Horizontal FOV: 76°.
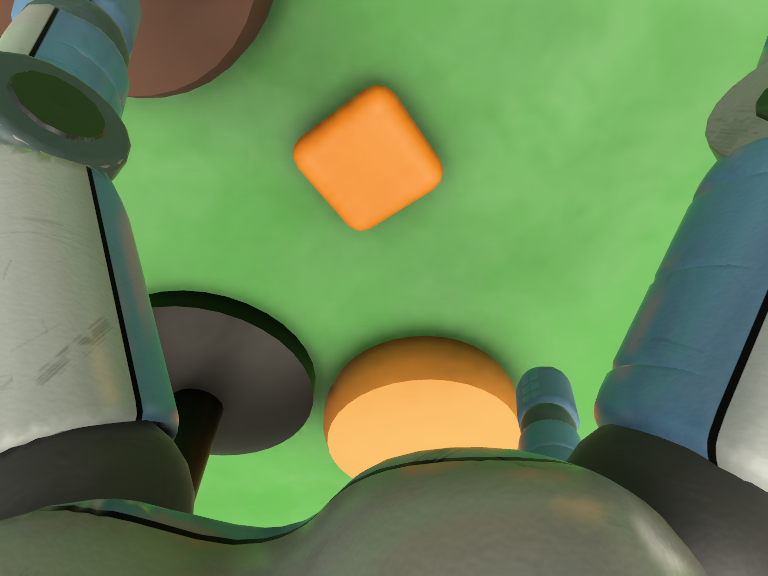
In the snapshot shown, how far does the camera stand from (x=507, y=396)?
24.8cm

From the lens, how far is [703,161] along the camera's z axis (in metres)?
0.198

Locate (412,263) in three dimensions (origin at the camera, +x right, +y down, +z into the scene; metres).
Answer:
(0.013, -0.011, 0.229)

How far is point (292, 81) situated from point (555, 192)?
0.375ft

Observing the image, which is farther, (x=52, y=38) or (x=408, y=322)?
(x=408, y=322)

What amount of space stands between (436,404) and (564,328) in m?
0.077

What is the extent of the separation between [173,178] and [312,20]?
8.5 centimetres

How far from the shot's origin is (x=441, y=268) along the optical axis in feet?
0.756

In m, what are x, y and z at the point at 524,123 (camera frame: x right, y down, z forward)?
(0.054, -0.063, 0.189)

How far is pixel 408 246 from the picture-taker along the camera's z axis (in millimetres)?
223

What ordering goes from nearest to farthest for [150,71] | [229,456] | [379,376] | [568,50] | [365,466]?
[150,71] → [568,50] → [379,376] → [365,466] → [229,456]

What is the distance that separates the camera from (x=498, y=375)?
25.0 centimetres

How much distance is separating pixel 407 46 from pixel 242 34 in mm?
57

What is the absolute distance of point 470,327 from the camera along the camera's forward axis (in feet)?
0.832

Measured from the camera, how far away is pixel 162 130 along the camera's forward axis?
0.190 meters

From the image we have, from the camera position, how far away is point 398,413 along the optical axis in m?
0.249

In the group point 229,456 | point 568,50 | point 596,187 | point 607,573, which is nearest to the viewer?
point 607,573

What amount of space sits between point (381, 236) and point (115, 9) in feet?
0.447

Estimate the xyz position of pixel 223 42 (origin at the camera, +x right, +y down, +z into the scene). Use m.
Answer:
(-0.048, -0.074, 0.147)

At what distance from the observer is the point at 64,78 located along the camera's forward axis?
0.074 m

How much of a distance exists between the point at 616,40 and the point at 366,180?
0.100 metres

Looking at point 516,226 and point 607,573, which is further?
point 516,226

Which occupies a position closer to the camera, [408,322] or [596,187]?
[596,187]
